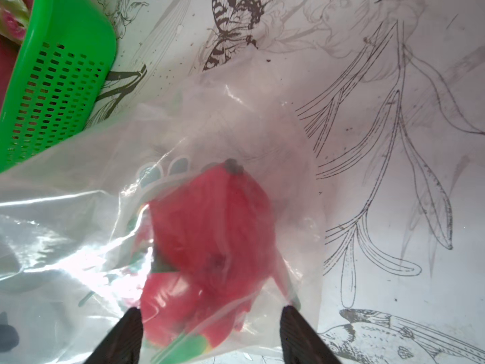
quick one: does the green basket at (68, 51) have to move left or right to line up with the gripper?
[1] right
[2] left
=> 1
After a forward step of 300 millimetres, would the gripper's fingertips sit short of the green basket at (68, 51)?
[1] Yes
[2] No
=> 2
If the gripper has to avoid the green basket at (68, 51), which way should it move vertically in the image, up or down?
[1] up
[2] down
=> 2
